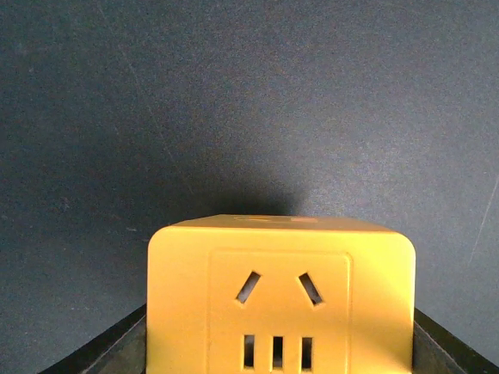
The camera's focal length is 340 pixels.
- The yellow adaptor: lateral and vertical shift needed to align the TCP? Round it. Answer in a sentence.
- You'd go 0.00 meters left and 0.02 meters up.
